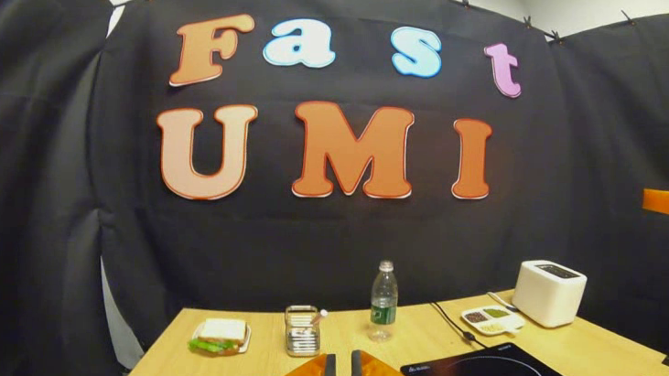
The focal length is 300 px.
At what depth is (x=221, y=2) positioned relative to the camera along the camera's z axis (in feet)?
2.63

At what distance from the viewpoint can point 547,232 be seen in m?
0.95

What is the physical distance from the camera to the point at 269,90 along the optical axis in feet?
2.70

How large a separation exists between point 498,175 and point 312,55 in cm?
77.2

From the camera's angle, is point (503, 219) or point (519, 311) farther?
point (503, 219)

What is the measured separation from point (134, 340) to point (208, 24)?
1.29 meters

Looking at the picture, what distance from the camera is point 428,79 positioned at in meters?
0.88

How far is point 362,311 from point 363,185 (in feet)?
1.37

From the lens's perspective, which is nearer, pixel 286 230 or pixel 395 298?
pixel 395 298

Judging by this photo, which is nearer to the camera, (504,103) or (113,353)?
(113,353)

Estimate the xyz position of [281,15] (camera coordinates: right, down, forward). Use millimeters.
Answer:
(-182, -678, 828)

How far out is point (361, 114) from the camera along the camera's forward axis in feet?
2.79

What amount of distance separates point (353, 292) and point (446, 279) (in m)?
0.32

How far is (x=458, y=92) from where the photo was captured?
35.08 inches

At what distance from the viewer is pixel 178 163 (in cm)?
79.6

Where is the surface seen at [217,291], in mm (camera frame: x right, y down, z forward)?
(-379, 369, 829)

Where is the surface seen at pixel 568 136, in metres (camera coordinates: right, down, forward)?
(1.022, -0.285, 0.963)

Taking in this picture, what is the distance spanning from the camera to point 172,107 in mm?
792

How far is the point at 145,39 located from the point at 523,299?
5.147ft

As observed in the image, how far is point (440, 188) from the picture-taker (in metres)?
0.88

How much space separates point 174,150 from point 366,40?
728 mm
